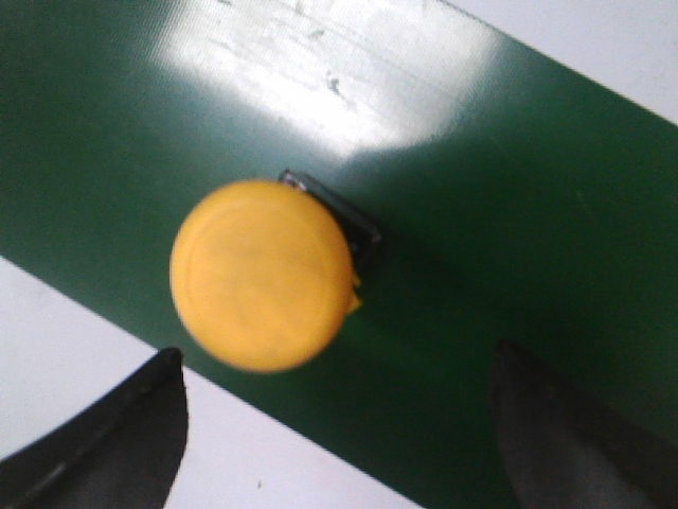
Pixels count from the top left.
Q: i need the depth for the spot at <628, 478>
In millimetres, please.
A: 66 millimetres
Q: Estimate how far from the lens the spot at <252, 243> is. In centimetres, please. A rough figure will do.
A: 10 centimetres
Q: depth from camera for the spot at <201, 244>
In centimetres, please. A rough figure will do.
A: 11 centimetres
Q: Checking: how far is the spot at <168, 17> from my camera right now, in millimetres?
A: 175 millimetres
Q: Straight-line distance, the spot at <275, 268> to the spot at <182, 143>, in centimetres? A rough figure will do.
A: 9 centimetres
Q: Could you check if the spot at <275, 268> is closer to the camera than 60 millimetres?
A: No
